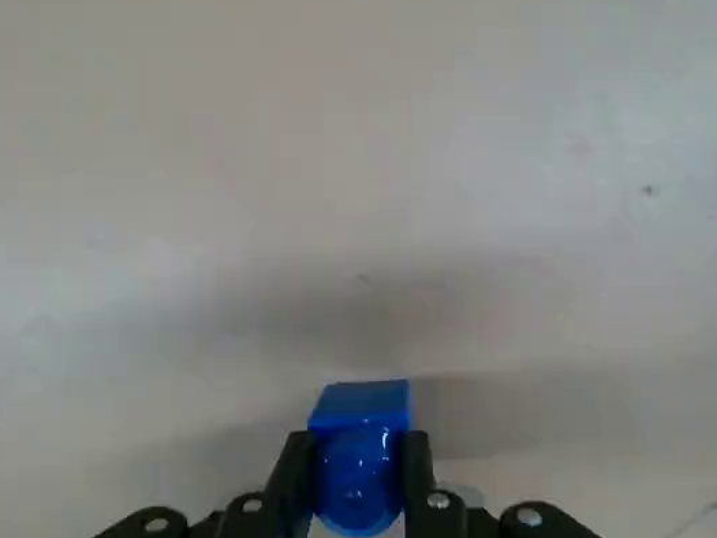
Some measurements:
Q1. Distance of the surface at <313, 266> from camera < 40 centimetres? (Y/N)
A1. Y

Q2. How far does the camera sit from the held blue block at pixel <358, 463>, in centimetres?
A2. about 13.8 centimetres

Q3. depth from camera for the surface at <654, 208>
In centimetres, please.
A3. about 17.4 centimetres

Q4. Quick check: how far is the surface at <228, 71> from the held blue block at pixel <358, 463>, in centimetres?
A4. about 14.4 centimetres

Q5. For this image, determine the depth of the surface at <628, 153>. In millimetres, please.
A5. about 174 millimetres

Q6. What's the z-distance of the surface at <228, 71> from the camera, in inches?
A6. about 7.7 inches

